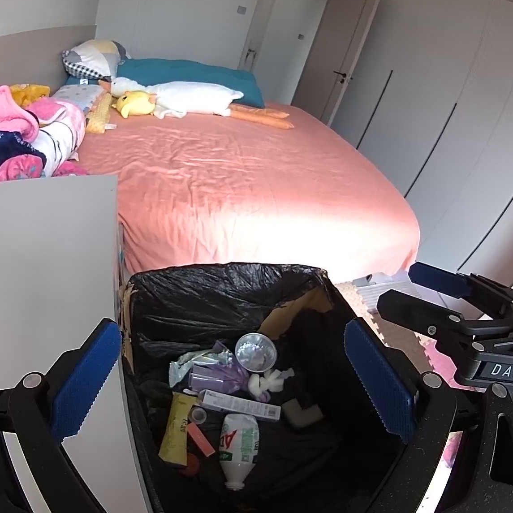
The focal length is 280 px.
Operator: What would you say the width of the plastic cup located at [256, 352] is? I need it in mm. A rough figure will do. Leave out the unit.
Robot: 83
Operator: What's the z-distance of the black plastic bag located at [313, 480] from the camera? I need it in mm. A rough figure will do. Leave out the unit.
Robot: 338
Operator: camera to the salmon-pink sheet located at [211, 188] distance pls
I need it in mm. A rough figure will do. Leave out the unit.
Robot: 920
